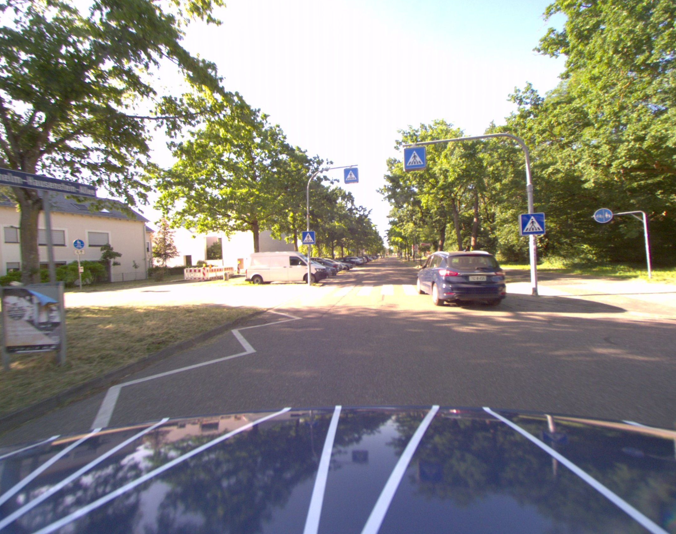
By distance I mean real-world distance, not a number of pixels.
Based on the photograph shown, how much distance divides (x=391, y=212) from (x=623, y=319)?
35703 mm

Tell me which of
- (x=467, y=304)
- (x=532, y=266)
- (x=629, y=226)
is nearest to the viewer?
(x=467, y=304)

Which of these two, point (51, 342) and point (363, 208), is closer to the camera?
point (51, 342)

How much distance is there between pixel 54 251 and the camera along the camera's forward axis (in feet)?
85.0

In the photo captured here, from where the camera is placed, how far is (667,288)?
415 inches

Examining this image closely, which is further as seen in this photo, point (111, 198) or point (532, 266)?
point (532, 266)

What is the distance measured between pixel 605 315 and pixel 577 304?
1.60m

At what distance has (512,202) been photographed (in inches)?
835

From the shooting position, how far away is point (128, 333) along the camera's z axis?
6.40 metres

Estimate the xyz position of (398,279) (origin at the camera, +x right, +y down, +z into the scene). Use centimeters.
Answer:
(419, 85, 2002)

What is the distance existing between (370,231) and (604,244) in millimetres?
54804

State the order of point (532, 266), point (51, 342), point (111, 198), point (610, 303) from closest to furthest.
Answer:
point (51, 342)
point (111, 198)
point (610, 303)
point (532, 266)

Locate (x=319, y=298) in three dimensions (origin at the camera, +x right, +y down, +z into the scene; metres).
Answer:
(-0.78, 1.33, 12.25)

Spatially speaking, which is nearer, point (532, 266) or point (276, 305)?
point (276, 305)

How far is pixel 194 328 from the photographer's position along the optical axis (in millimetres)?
6785

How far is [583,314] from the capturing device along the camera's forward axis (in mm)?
7988

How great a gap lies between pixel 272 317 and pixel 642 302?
11149 millimetres

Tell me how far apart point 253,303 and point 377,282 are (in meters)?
8.49

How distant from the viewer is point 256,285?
1785 cm

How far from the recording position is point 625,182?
20.2m

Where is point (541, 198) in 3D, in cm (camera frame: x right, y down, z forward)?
(1372, -465, 1929)

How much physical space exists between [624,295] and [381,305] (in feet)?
27.7

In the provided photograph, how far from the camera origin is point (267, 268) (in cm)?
1800
